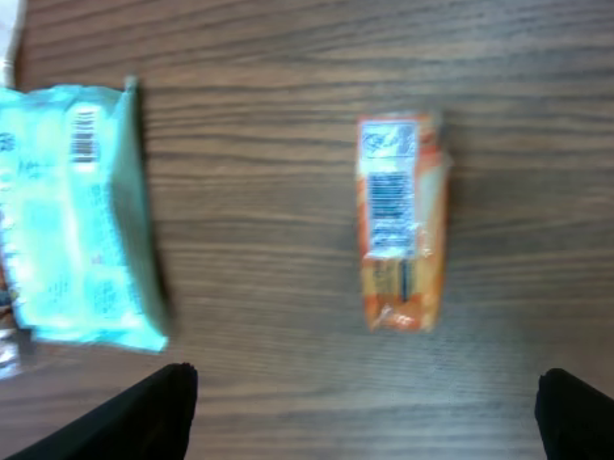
> Suppose the robot wants the orange tissue pack dead centre in its view. Should it rotate the camera right or left?
right
> Does a leftward nudge carry the orange tissue pack toward the centre or away from the centre of the image?
toward the centre
> To protect a centred gripper from the teal packet at pixel (64, 181), on which side should a bumper pad go, left or right?
left
